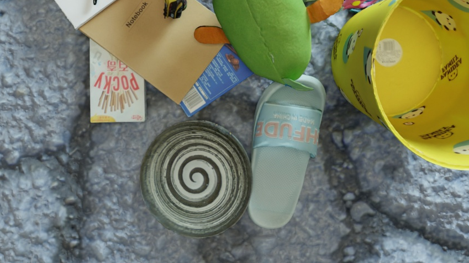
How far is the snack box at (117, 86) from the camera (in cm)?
79.7
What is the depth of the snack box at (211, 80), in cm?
80.0
